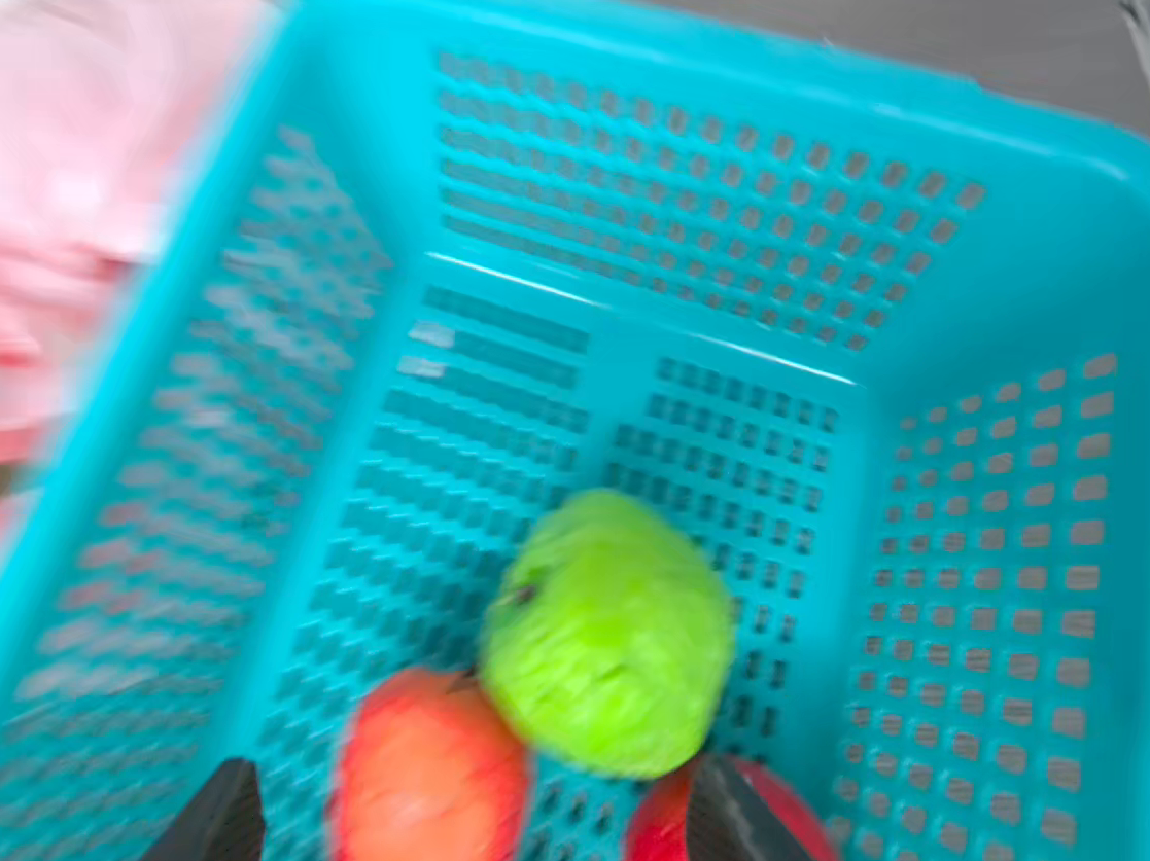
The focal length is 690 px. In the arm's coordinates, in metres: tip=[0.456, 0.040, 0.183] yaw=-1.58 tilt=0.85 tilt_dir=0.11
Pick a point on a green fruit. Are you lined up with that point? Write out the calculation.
Green fruit: at (606, 637)
Where the gripper would land if lowered straight down: (551, 740)
Offset right in the picture ≈ 0.016 m
Offset up in the picture ≈ 0.024 m
Picture right, in the arm's axes = (cos(yaw), sin(yaw)) = (cos(-1.58), sin(-1.58)) = (-0.009, -1.000)
Picture up, in the arm's axes = (-sin(yaw), cos(yaw)) = (1.000, -0.009)
Move = offset right · picture right + offset up · picture up = 0.016 · (-0.009, -1.000) + 0.024 · (1.000, -0.009) = (0.024, -0.016) m
Target = tip + move = (0.456, 0.040) + (0.024, -0.016) = (0.480, 0.024) m
Distance to move = √(0.024² + (-0.016)²) = 0.029 m
Lined up (within 0.02 m)? 0.029 ≥ 0.02, so no
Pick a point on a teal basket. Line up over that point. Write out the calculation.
Teal basket: at (571, 243)
Where the gripper would land if lowered straight down: (551, 740)
Offset right in the picture ≈ 0.009 m
Offset up in the picture ≈ 0.169 m
Picture right, in the arm's axes = (cos(yaw), sin(yaw)) = (cos(-1.58), sin(-1.58)) = (-0.009, -1.000)
Picture up, in the arm's axes = (-sin(yaw), cos(yaw)) = (1.000, -0.009)
Move = offset right · picture right + offset up · picture up = 0.009 · (-0.009, -1.000) + 0.169 · (1.000, -0.009) = (0.169, -0.011) m
Target = tip + move = (0.456, 0.040) + (0.169, -0.011) = (0.625, 0.029) m
Distance to move = √(0.169² + (-0.011)²) = 0.169 m
Lined up already (within 0.02 m)? 0.169 ≥ 0.02, so no
